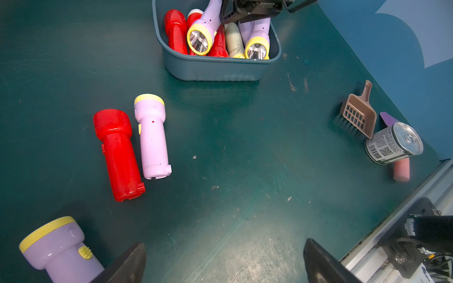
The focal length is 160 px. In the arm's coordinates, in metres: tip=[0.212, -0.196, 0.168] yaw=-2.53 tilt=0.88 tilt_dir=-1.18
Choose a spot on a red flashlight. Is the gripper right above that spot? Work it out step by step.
Red flashlight: pixel (117, 154)
Going straight down, the gripper lands at: (197, 223)
Error right in the picture ≈ -0.112 m
Error up in the picture ≈ 0.080 m
Picture right, in the arm's axes = (cos(yaw), sin(yaw)) = (cos(-2.53), sin(-2.53)) = (-0.819, -0.574)
Picture up, in the arm's axes = (-sin(yaw), cos(yaw)) = (0.574, -0.819)
Move = error right * picture right + error up * picture up = -0.112 * (-0.819, -0.574) + 0.080 * (0.574, -0.819) = (0.138, -0.001) m
Target = tip + move = (0.212, -0.196) + (0.138, -0.001) = (0.350, -0.197) m
Distance to move = sqrt(0.138^2 + (-0.001)^2) = 0.138 m
Lined up (within 0.02 m)? 0.138 >= 0.02, so no
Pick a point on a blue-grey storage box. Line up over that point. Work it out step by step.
Blue-grey storage box: pixel (215, 69)
Going straight down, the gripper lands at: (197, 223)
Error right in the picture ≈ 0.014 m
Error up in the picture ≈ 0.247 m
Picture right, in the arm's axes = (cos(yaw), sin(yaw)) = (cos(-2.53), sin(-2.53)) = (-0.819, -0.574)
Picture up, in the arm's axes = (-sin(yaw), cos(yaw)) = (0.574, -0.819)
Move = error right * picture right + error up * picture up = 0.014 * (-0.819, -0.574) + 0.247 * (0.574, -0.819) = (0.130, -0.210) m
Target = tip + move = (0.212, -0.196) + (0.130, -0.210) = (0.342, -0.406) m
Distance to move = sqrt(0.130^2 + (-0.210)^2) = 0.247 m
Already lined up (within 0.02 m)? 0.247 >= 0.02, so no
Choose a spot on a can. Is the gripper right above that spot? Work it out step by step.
Can: pixel (392, 144)
Going straight down, the gripper lands at: (197, 223)
Error right in the picture ≈ 0.385 m
Error up in the picture ≈ 0.136 m
Picture right, in the arm's axes = (cos(yaw), sin(yaw)) = (cos(-2.53), sin(-2.53)) = (-0.819, -0.574)
Picture up, in the arm's axes = (-sin(yaw), cos(yaw)) = (0.574, -0.819)
Move = error right * picture right + error up * picture up = 0.385 * (-0.819, -0.574) + 0.136 * (0.574, -0.819) = (-0.237, -0.332) m
Target = tip + move = (0.212, -0.196) + (-0.237, -0.332) = (-0.025, -0.528) m
Distance to move = sqrt((-0.237)^2 + (-0.332)^2) = 0.408 m
Lined up (within 0.02 m)? 0.408 >= 0.02, so no
